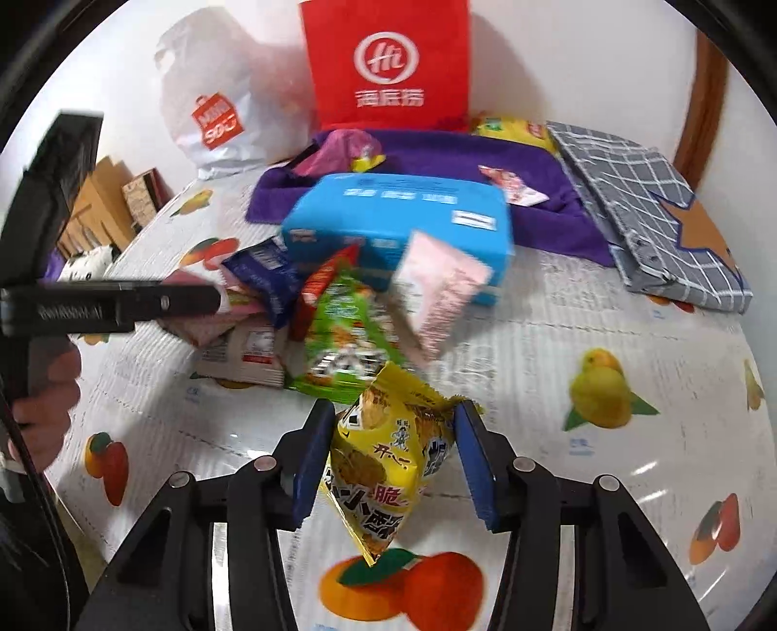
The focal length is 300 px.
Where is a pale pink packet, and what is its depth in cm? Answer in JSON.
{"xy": [435, 281], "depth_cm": 15.9}
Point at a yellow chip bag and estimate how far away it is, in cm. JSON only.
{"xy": [392, 441], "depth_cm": 10.0}
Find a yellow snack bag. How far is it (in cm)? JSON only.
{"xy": [505, 128], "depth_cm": 35.4}
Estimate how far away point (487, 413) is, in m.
0.16
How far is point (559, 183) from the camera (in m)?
0.26
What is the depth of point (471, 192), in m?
0.19
